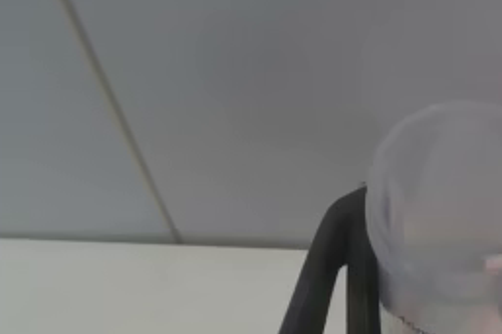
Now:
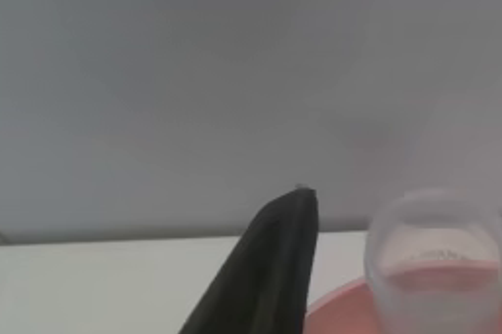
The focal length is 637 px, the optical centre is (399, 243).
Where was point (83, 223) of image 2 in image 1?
[237, 230]
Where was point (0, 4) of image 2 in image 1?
[241, 81]
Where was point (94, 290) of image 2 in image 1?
[242, 277]
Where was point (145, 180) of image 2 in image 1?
[291, 201]
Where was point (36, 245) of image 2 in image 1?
[199, 243]
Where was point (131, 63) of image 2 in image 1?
[308, 122]
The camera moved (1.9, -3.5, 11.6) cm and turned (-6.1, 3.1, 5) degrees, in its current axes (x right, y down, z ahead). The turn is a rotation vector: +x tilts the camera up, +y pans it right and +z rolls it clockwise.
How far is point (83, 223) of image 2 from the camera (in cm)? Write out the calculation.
Same point in image 1: (237, 230)
Lens distortion: small
Corrected for the turn = (237, 230) rotated by (6.1, -3.1, -5) degrees = (195, 177)
Disparity in x = 195 − 83 = 112 px
Pixels from centre = 195 − 399 = -204 px
Depth = (focal length × move right − pixels from centre × move ahead) / disparity = (637 × 1.9 − (-204) × 11.6) / 112 = (1210.3 − (-2366.4)) / 112 = 3576.7 / 112 = 31.9 cm
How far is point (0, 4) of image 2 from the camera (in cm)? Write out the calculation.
Same point in image 1: (241, 81)
Lens distortion: too large to triangulate
Estimated depth ≈ 20.4 cm
